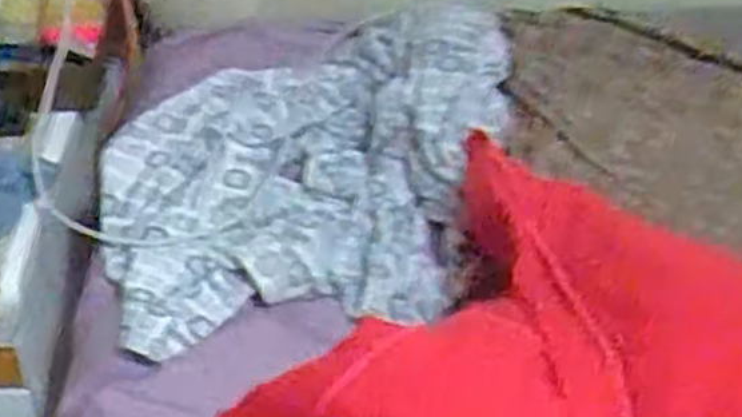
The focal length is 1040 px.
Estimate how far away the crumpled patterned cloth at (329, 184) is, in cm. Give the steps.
Opposite edges: (114, 132), (506, 132)
Physical span: about 28.8 cm
Apparent span = 506 - 114 = 392 px
Distance from the camera = focal length * physical span / apparent span = 1040 * 28.8 / 392 = 76.4 cm
